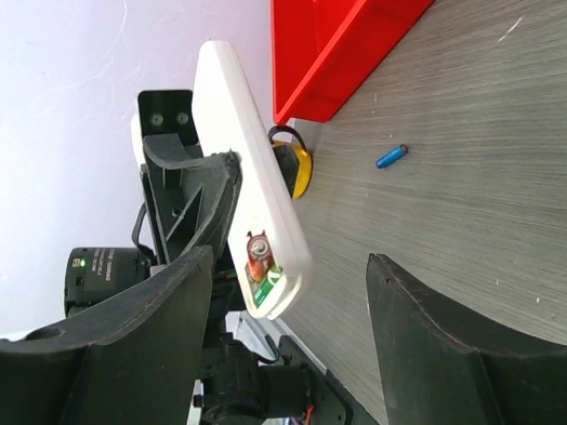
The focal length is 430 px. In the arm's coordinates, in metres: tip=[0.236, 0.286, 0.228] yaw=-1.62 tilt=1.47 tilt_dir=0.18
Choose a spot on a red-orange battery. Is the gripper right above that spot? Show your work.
Red-orange battery: pixel (259, 251)
Going straight down, the gripper lands at: (294, 262)
Gap right in the picture ≈ -0.020 m
Gap up in the picture ≈ 0.010 m
Picture right, in the arm's axes = (cos(yaw), sin(yaw)) = (cos(-1.62), sin(-1.62)) = (-0.049, -0.999)
Picture up, in the arm's axes = (-sin(yaw), cos(yaw)) = (0.999, -0.049)
Move = gap right × picture right + gap up × picture up = -0.020 × (-0.049, -0.999) + 0.010 × (0.999, -0.049) = (0.011, 0.019) m
Target = tip + move = (0.236, 0.286) + (0.011, 0.019) = (0.247, 0.305) m
Distance to move = √(0.011² + 0.019²) = 0.022 m
Lined up (within 0.02 m)? 0.022 ≥ 0.02, so no
